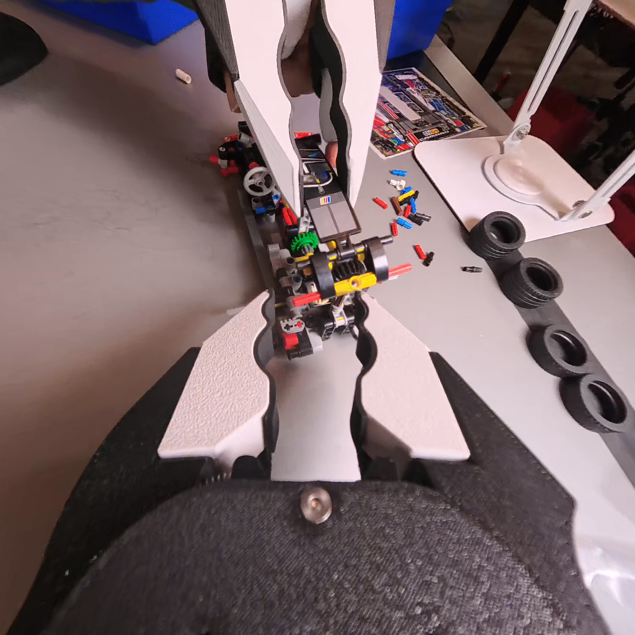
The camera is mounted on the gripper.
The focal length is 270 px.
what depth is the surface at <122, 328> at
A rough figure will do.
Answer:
About 18 centimeters.
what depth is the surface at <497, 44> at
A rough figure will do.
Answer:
About 170 centimeters.
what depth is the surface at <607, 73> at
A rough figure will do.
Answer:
About 231 centimeters.
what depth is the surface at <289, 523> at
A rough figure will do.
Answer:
About 5 centimeters.
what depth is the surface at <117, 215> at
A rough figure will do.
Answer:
About 22 centimeters.
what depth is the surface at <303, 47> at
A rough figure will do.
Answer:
About 16 centimeters.
